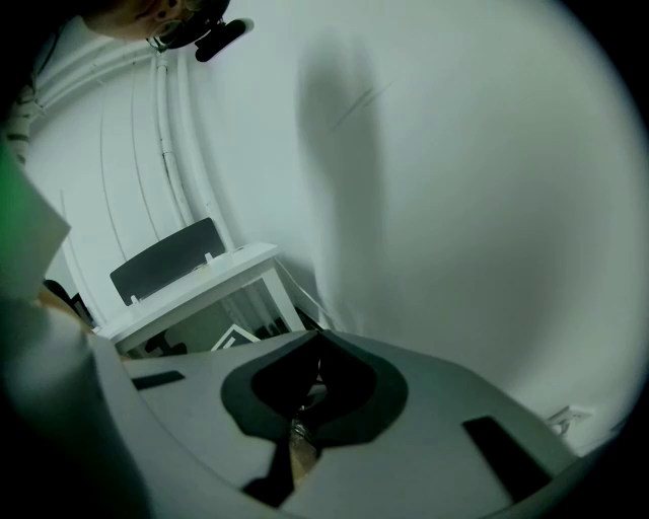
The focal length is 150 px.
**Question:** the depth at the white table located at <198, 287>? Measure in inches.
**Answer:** About 14.0 in.

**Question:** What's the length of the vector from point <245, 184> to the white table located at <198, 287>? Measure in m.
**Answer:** Just about 0.721 m.

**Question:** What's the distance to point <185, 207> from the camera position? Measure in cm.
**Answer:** Roughly 74.4 cm from the viewpoint.

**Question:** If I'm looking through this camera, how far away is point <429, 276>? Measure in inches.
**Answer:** 9.9 in.

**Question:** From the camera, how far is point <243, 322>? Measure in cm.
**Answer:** Maybe 100.2 cm.

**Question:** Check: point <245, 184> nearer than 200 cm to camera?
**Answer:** Yes.

